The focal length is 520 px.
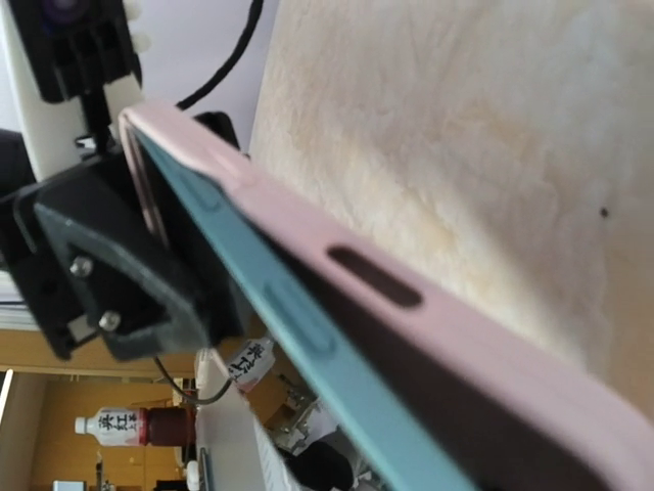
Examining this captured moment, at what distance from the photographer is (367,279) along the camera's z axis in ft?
0.26

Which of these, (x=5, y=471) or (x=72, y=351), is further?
(x=5, y=471)

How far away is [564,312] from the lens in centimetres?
14.2

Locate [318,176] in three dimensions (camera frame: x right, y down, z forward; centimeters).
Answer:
(-0.3, -4.9, 36.7)

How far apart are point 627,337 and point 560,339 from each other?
25mm

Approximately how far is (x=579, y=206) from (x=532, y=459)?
0.322ft

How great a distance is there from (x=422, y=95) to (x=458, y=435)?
7.54 inches

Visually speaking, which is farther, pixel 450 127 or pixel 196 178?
pixel 450 127

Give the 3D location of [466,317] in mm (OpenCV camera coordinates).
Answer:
(21, 11, 75)

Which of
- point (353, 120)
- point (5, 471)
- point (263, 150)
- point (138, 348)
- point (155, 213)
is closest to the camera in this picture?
point (155, 213)

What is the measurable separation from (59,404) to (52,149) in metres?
6.28

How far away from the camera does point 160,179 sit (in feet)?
0.41

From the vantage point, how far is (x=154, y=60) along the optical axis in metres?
0.59

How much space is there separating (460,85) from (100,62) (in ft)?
0.44

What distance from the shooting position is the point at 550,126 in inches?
5.97

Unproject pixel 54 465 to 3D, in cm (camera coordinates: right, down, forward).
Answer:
(-295.7, 243.3, 513.6)

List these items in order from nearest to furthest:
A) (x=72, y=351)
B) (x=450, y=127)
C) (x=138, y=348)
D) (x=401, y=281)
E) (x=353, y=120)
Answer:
(x=401, y=281)
(x=138, y=348)
(x=72, y=351)
(x=450, y=127)
(x=353, y=120)

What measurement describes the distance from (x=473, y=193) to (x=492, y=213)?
0.01 m

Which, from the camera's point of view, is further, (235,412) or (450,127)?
(235,412)

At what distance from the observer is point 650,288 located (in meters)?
0.11

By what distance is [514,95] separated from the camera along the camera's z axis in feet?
0.55

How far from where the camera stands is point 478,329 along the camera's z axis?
73mm

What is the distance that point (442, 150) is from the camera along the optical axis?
0.696ft
